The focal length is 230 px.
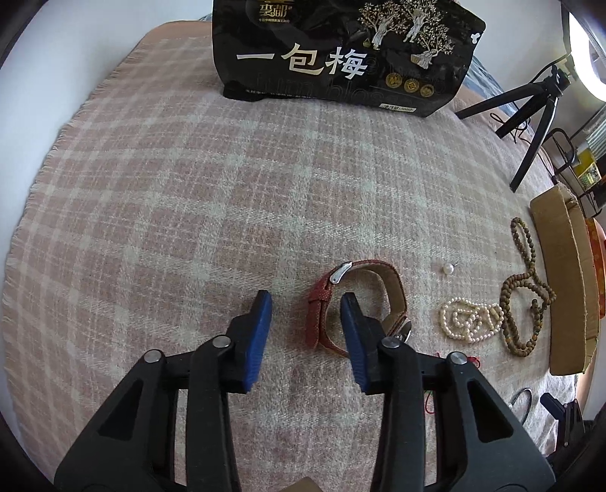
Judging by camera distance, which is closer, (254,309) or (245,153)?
(254,309)

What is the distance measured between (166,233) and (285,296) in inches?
3.25

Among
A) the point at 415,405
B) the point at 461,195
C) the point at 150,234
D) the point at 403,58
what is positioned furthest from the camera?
the point at 461,195

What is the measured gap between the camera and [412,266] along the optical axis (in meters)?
0.147

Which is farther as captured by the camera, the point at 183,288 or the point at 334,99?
the point at 334,99

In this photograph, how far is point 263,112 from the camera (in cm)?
17.5

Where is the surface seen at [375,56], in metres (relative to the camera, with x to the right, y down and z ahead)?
(0.062, -0.157, 0.149)

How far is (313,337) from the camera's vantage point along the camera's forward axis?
11.1cm

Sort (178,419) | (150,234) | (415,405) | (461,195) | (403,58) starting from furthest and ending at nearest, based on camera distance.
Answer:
(461,195), (403,58), (150,234), (178,419), (415,405)

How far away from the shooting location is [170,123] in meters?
0.156

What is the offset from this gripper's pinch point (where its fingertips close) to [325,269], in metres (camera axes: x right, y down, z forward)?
(0.013, -0.017, 0.006)

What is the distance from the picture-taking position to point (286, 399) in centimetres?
10.6

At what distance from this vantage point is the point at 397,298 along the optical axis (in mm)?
124

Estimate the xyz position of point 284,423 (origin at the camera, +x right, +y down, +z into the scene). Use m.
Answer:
(-0.011, 0.104, 0.101)

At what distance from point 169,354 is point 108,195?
121 millimetres

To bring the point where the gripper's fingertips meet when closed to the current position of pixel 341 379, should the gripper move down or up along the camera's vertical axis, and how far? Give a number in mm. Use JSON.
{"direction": "down", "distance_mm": 46}

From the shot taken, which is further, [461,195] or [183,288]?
[461,195]

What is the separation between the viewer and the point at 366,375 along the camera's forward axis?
0.206 feet

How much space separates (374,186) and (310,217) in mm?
57

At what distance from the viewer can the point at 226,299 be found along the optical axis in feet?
0.395

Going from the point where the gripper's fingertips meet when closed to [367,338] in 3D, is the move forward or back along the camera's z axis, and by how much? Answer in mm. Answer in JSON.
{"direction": "back", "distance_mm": 52}

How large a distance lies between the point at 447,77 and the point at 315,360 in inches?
10.59

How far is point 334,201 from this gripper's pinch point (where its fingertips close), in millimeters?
68

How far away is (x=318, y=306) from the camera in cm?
11.1

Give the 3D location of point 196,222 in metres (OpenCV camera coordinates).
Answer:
(-0.066, -0.010, 0.132)

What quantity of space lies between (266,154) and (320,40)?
10.6 centimetres

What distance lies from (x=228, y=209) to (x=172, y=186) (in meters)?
0.046
